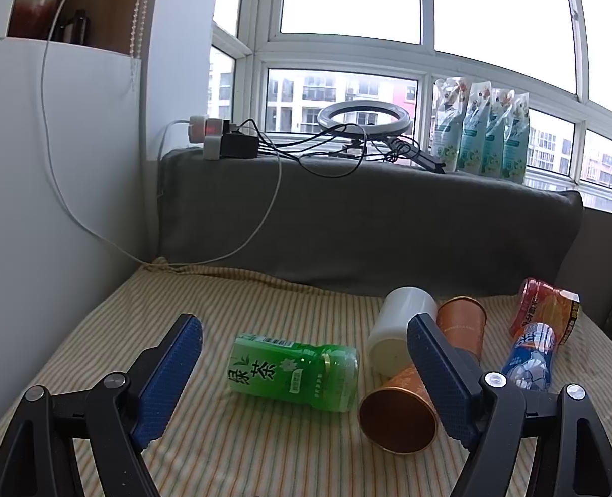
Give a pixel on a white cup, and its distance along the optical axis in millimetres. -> (x=399, y=327), 298 mm
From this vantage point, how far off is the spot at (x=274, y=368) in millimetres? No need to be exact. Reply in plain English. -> Approximately 261 mm.
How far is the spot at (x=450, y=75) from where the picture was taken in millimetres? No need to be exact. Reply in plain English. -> About 1025 mm.
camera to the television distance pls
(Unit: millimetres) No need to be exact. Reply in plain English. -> I can't see the television here.
